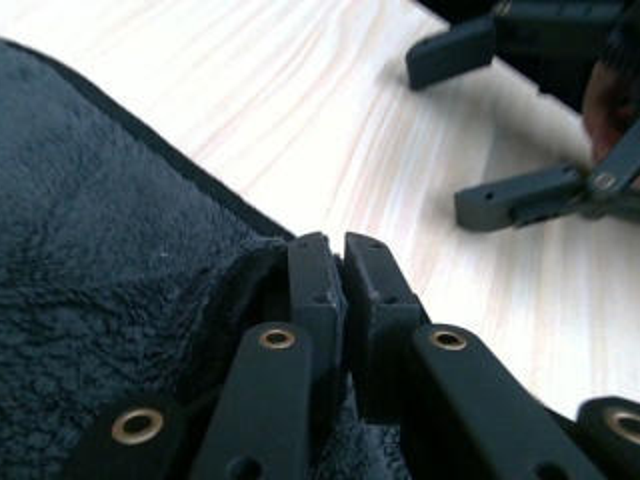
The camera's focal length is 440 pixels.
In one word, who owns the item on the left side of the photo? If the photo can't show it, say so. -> Unknown
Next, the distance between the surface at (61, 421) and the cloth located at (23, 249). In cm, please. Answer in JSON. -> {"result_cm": 4.8}
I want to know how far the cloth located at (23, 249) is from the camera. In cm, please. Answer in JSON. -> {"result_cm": 10.2}
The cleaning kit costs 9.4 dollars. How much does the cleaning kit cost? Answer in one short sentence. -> The cleaning kit costs 9.4 dollars.
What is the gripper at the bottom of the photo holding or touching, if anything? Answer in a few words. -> A dark, fuzzy cloth
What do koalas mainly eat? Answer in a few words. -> Eucalyptus leaves
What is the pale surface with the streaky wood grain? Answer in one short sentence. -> It looks like a tabletop or other flat surface with a wood-grain finish.
